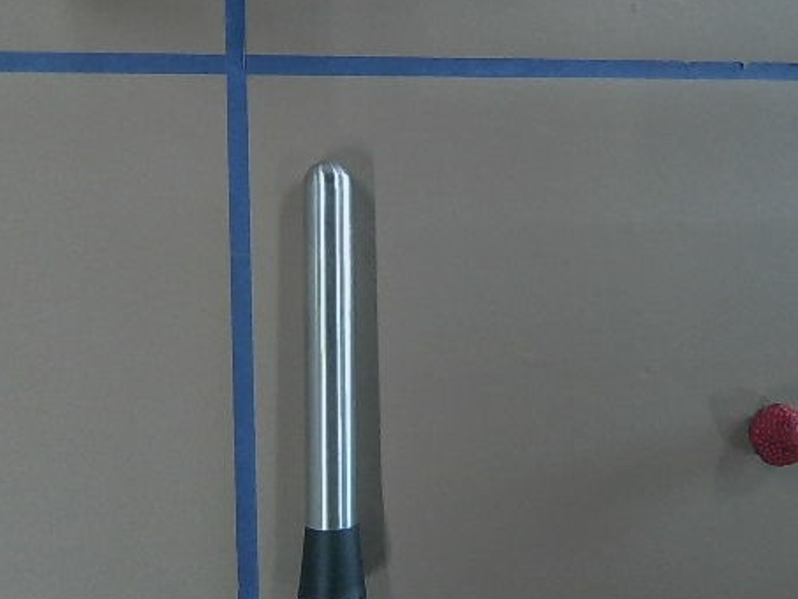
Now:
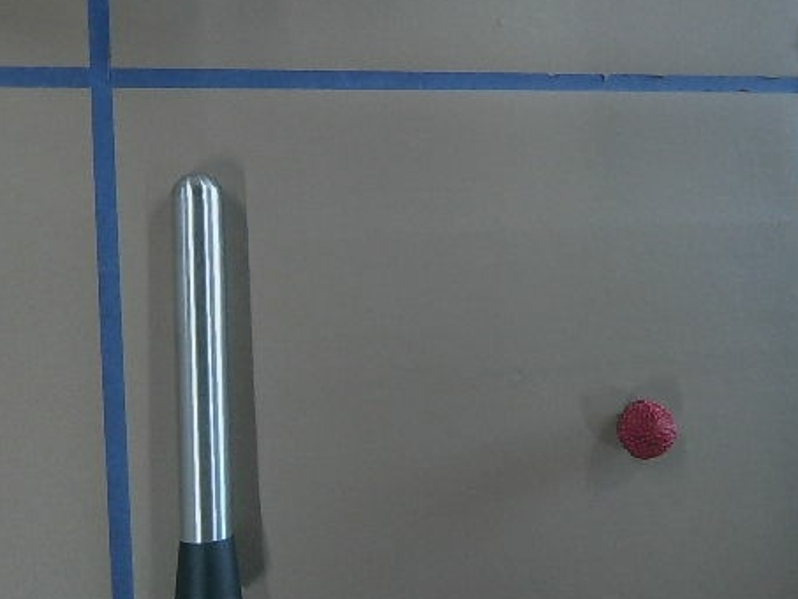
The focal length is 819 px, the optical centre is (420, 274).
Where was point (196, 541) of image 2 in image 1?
[322, 528]
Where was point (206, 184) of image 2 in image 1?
[338, 171]
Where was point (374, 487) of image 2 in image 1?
[496, 482]
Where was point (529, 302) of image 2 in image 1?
[659, 298]
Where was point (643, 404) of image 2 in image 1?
[779, 408]
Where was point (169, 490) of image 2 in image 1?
[295, 476]
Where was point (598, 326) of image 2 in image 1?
[731, 325]
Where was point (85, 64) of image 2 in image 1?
[221, 51]
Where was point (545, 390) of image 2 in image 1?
[674, 390]
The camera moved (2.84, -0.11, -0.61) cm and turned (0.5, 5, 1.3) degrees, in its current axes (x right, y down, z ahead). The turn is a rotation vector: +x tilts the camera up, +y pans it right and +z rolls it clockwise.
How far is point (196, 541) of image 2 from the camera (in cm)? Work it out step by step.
Match in image 1: (322, 528)
Lens distortion: small
With the camera's turn undone = (322, 528) rotated by (-0.5, -5, -1.3) degrees = (254, 543)
Parallax in x = 254 - 196 = 58 px
Pixels from centre = 254 - 420 = -166 px
Depth = (focal length * move right - pixels from centre * move ahead) / parallax = (819 * 2.84 - (-166) * (-0.61)) / 58 = (2325.96 - 101.26) / 58 = 2224.7 / 58 = 38.4 cm
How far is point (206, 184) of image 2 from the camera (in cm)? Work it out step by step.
Match in image 1: (338, 171)
Lens distortion: small
With the camera's turn undone = (338, 171) rotated by (-0.5, -5, -1.3) degrees = (263, 180)
Parallax in x = 263 - 206 = 57 px
Pixels from centre = 263 - 420 = -157 px
Depth = (focal length * move right - pixels from centre * move ahead) / parallax = (819 * 2.84 - (-157) * (-0.61)) / 57 = (2325.96 - 95.77) / 57 = 2230.19 / 57 = 39.1 cm
